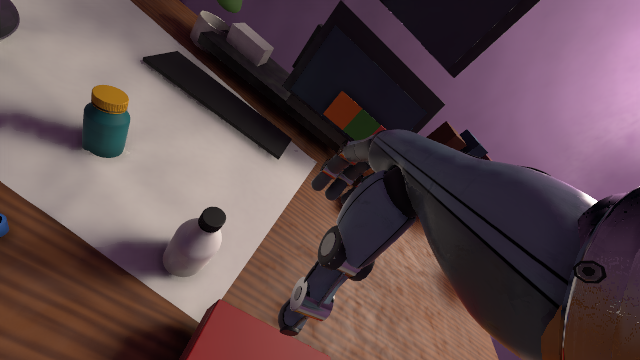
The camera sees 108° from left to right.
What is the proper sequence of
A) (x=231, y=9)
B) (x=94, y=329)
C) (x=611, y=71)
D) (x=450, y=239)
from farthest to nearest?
(x=611, y=71) → (x=231, y=9) → (x=94, y=329) → (x=450, y=239)

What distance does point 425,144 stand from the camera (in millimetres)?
104

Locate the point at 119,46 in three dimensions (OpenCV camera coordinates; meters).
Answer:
(-0.498, -0.332, 0.582)

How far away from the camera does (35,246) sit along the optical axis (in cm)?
29.8

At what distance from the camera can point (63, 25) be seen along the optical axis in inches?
20.53

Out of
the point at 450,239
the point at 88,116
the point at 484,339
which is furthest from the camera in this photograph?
the point at 484,339

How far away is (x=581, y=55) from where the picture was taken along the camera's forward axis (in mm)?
1151

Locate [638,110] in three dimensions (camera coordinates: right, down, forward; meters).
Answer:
(1.679, -0.366, 1.236)

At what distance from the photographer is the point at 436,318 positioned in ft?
2.365

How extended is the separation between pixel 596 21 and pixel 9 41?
2001 millimetres

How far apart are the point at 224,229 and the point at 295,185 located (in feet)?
0.866

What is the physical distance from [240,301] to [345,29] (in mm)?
695

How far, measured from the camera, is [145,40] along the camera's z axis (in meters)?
0.660

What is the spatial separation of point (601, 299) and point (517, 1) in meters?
0.954

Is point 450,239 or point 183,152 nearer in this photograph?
point 450,239

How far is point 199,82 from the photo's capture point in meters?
0.664

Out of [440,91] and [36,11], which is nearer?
[36,11]

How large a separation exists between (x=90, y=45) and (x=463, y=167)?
78.3 cm

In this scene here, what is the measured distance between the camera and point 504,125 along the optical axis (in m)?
1.394

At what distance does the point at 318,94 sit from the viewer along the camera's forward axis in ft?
2.316

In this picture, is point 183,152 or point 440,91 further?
point 440,91

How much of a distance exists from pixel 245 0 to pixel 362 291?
1.517 meters

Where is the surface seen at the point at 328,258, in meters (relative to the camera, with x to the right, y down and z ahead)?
(0.004, 0.039, 0.117)
